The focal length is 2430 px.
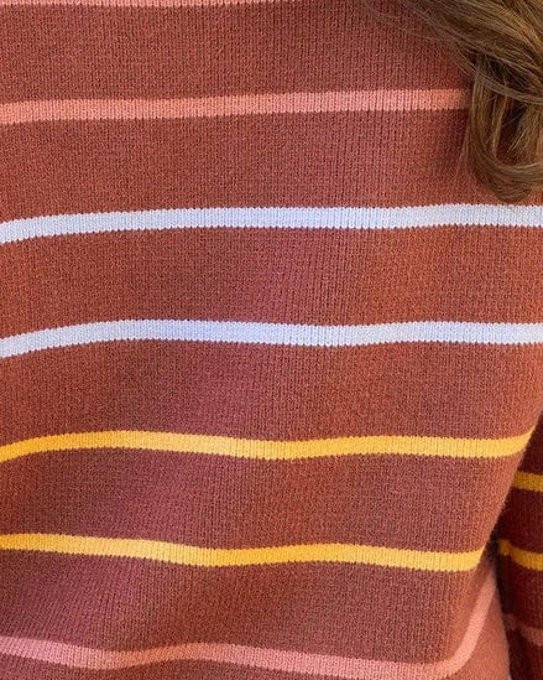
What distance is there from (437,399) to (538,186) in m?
0.13

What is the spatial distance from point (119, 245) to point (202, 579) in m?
0.19

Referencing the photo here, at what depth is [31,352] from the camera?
4.28ft

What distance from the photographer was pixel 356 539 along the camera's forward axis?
1360 millimetres

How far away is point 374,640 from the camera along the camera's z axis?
1.37 meters

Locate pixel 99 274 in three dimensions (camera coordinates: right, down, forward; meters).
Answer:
(-0.09, -0.04, 1.31)

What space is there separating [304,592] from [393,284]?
18cm

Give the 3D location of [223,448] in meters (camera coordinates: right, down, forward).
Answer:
(-0.03, 0.06, 1.32)

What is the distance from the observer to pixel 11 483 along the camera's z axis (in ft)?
4.38

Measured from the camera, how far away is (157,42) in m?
1.27

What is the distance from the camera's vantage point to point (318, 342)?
1.32m

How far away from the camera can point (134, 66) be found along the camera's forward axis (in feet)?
4.18

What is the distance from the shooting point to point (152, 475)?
1.34 metres

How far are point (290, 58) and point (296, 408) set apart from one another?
188 mm

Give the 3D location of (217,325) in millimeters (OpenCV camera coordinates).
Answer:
(-30, -8, 1318)

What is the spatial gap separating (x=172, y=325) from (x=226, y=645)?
0.62 feet

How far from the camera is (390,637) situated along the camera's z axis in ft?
4.49

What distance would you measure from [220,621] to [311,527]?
7 cm
